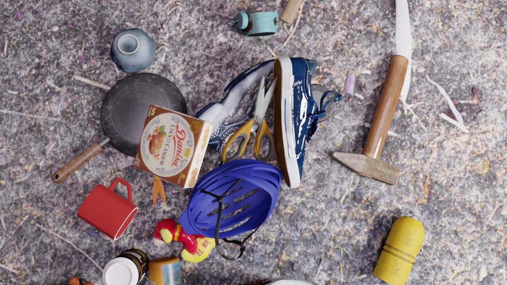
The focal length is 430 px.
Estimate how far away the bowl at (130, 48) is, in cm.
100.8
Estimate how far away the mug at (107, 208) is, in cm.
95.4
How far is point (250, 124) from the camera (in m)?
0.931
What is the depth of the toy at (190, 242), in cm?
96.1
